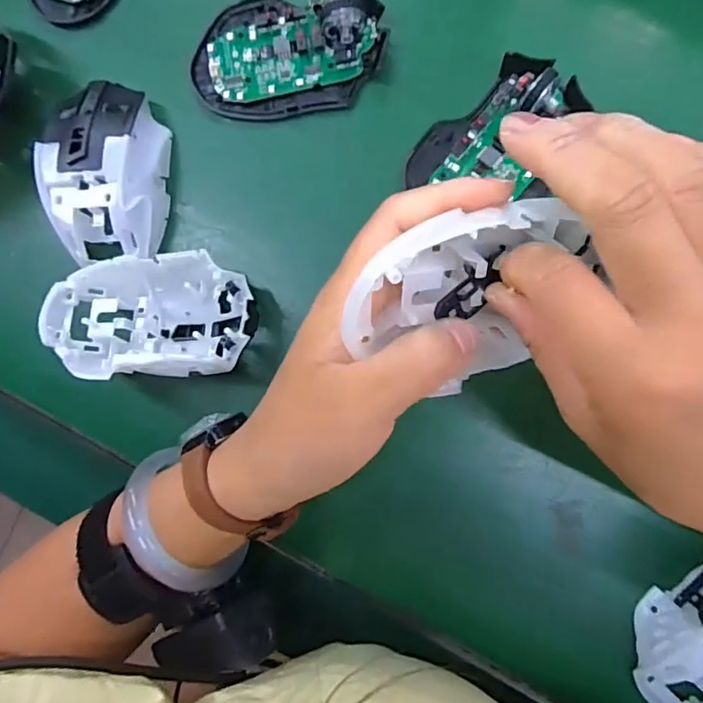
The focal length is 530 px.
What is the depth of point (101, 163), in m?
0.29
